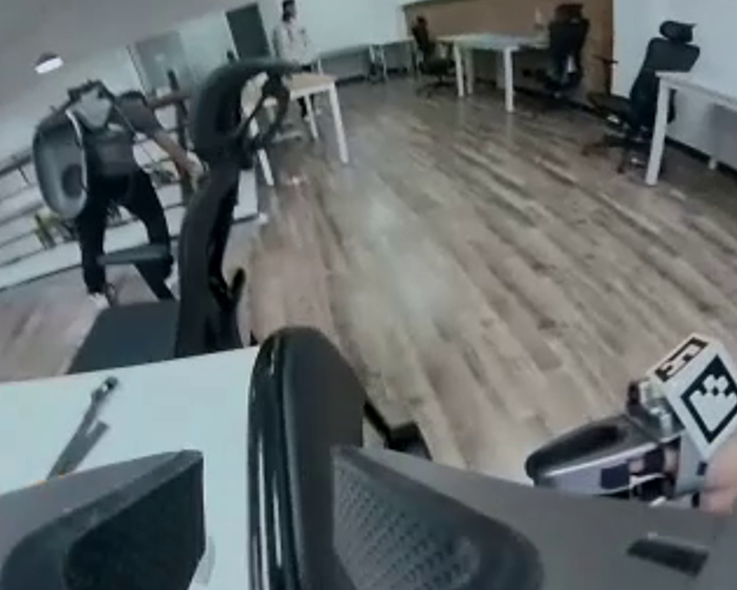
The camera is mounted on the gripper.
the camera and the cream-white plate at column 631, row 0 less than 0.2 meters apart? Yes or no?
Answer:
no cream-white plate visible
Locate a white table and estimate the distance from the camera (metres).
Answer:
column 8, row 443, 0.3 meters
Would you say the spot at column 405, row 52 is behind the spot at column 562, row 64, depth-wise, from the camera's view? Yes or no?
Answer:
yes
